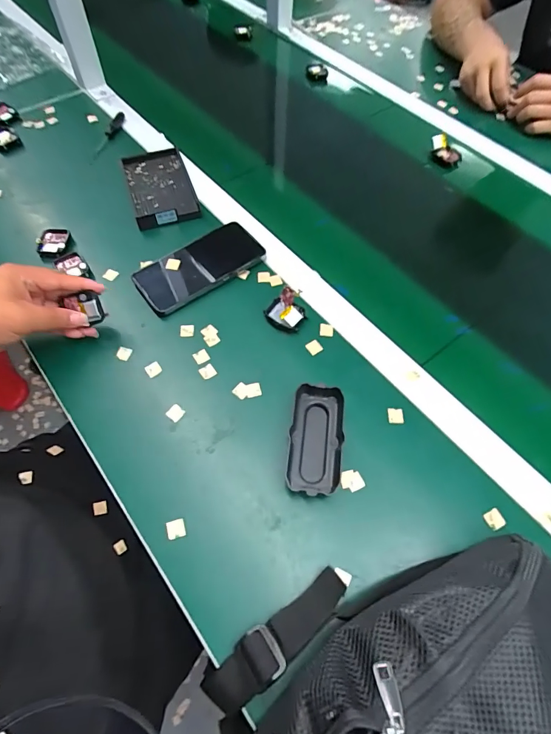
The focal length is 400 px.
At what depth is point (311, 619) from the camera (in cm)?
32.2

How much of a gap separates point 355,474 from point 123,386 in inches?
10.66

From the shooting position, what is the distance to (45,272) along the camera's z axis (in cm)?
41.4

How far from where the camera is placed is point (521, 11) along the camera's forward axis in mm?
864

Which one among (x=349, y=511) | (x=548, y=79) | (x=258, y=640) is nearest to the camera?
(x=258, y=640)

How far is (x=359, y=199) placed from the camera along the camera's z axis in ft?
4.99

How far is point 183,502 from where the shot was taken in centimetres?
38.0

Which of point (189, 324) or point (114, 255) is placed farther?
point (114, 255)

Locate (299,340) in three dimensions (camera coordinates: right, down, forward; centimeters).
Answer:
(2.8, -3.1, 47.4)

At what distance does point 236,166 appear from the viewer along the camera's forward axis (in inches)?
44.63

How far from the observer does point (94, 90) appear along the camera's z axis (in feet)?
2.38

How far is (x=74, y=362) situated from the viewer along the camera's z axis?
0.47 meters

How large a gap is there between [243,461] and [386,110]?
904 millimetres

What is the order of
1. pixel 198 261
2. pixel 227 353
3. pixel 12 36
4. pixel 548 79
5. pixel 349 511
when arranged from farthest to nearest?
pixel 12 36 → pixel 548 79 → pixel 198 261 → pixel 227 353 → pixel 349 511

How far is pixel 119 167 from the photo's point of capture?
60.0cm

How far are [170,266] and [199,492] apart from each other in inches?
11.30

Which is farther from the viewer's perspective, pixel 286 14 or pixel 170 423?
pixel 286 14

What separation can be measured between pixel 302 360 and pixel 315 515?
171 millimetres

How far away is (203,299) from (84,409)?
0.616 feet

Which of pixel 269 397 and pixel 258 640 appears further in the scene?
pixel 269 397

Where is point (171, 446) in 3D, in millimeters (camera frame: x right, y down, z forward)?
(-107, 81, 409)

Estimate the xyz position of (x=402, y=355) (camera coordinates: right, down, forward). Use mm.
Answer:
(145, -13, 458)

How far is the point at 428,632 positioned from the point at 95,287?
0.43 metres
